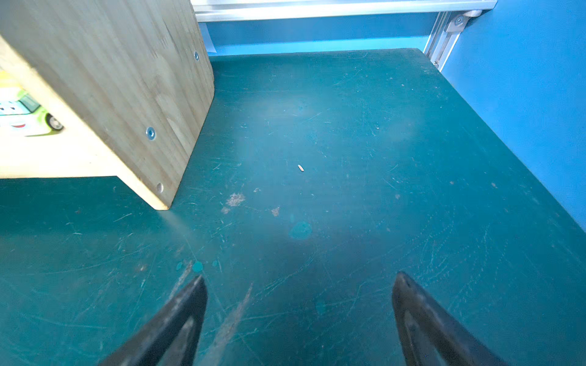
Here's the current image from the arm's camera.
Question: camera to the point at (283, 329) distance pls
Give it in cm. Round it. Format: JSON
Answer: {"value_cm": 14}

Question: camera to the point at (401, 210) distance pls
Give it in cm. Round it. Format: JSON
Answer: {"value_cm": 19}

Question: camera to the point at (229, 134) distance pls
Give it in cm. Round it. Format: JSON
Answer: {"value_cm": 25}

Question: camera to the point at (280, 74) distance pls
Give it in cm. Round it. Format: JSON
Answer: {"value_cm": 33}

